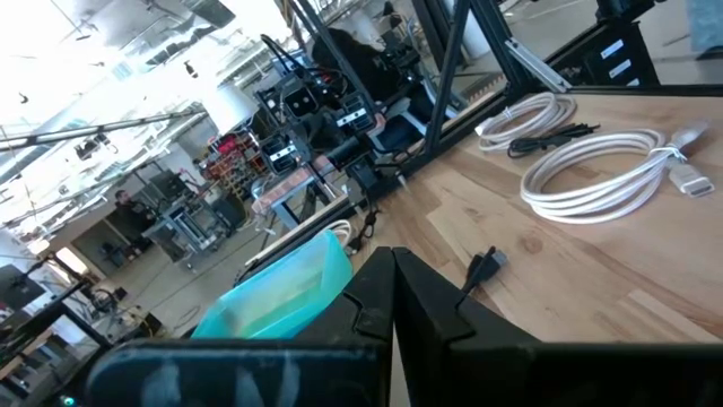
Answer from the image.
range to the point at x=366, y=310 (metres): 0.07
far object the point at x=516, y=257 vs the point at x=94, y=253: point at x=94, y=253
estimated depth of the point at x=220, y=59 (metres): 4.67
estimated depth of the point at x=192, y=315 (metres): 3.80
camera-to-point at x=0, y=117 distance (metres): 3.83
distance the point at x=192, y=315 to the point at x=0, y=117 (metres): 2.93
